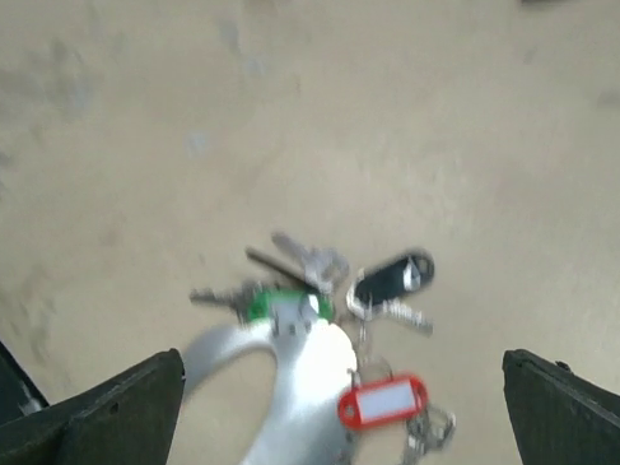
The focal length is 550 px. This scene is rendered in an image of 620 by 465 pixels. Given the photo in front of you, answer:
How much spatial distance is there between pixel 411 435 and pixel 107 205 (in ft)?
0.818

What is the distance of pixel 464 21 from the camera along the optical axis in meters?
0.385

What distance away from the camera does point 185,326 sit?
0.339m

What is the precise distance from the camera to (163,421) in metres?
0.133

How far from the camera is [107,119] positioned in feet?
1.366

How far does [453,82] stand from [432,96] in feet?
0.058

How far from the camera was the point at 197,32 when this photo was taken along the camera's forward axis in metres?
0.432

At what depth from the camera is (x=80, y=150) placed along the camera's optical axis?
0.410 metres

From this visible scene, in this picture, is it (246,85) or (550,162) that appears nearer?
(550,162)

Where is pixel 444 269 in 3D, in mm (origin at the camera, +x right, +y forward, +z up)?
(79, 317, -22)

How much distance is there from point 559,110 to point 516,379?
262 mm

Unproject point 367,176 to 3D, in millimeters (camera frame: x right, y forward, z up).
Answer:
(37, 352, 35)

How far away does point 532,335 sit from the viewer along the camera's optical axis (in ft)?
0.957

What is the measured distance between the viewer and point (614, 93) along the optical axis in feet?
1.111

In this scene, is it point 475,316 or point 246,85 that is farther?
point 246,85

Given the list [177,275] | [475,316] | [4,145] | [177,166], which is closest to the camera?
[475,316]

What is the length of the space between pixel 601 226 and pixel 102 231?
1.031ft

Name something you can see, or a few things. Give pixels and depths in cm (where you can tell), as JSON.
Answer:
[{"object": "red tag", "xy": [382, 400], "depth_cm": 28.6}, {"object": "keyring", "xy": [303, 390]}]
